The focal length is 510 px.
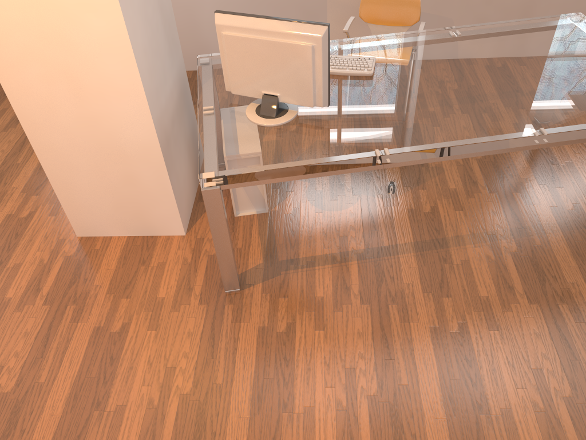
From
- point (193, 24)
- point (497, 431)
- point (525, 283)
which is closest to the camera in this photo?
point (497, 431)

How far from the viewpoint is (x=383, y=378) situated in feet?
7.17

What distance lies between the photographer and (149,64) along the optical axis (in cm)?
230

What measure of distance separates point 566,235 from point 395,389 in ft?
4.40

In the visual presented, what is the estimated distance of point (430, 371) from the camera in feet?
7.22

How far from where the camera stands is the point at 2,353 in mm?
2373

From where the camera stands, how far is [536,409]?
2.06m

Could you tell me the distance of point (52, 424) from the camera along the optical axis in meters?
2.12

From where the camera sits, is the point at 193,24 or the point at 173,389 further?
the point at 193,24

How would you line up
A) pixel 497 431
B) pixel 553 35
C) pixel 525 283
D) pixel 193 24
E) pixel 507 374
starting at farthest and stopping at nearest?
pixel 193 24, pixel 553 35, pixel 525 283, pixel 507 374, pixel 497 431

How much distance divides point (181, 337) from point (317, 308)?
0.66 meters

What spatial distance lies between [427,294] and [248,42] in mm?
1448

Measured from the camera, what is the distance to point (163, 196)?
2.67 meters

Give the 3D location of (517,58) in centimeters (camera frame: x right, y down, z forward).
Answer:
(115, -83, 261)

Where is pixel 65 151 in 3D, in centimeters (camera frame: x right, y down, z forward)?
(-111, -33, 248)

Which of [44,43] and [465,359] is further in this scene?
[465,359]

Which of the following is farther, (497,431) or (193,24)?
(193,24)

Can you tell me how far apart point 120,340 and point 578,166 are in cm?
282

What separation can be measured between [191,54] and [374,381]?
308 centimetres

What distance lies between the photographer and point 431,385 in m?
2.16

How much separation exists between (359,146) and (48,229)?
1.93 m

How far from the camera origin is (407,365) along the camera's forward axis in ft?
7.31

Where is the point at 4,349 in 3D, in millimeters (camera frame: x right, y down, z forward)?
(-1358, 610, 2388)
